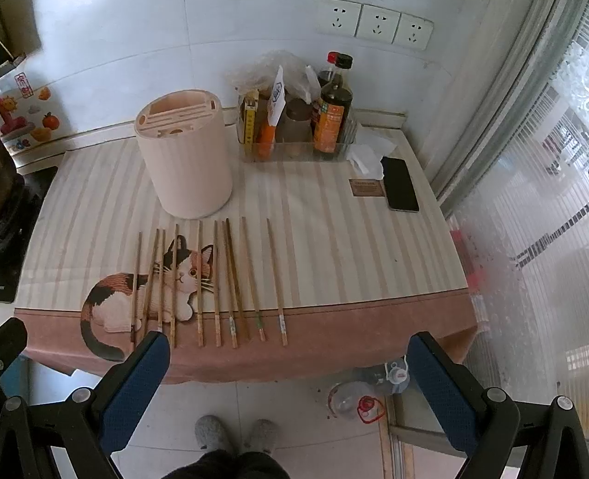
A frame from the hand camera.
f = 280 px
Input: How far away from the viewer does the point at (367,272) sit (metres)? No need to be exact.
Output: Maybe 0.51 m.
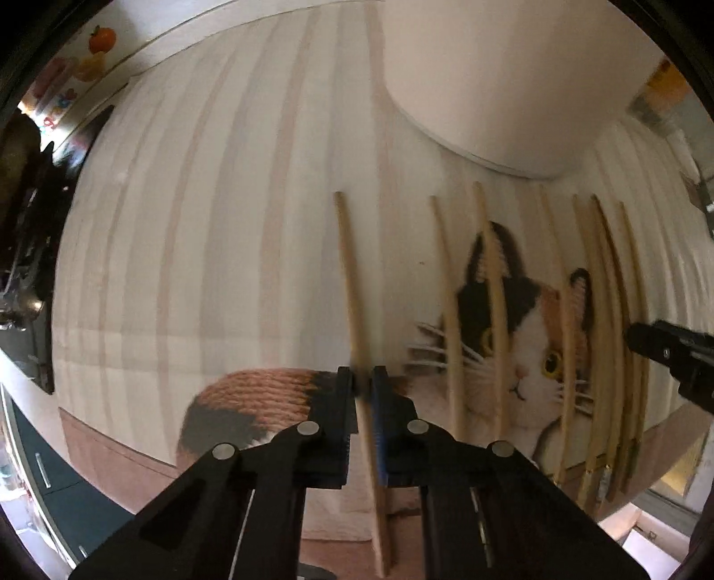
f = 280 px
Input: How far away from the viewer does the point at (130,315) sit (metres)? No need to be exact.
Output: Maybe 0.15 m.
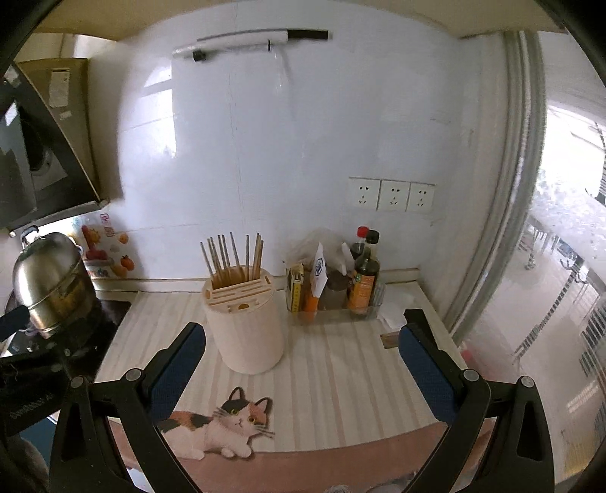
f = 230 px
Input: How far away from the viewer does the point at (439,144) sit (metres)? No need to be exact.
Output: Maybe 0.52 m.
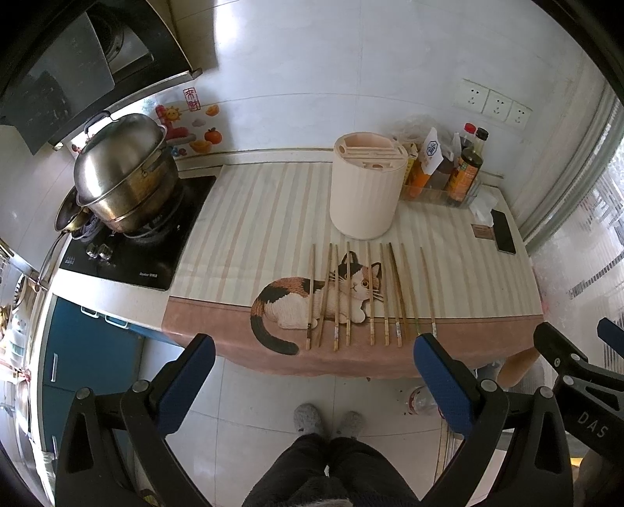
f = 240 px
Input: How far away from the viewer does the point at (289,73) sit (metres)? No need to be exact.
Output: Maybe 0.44 m.
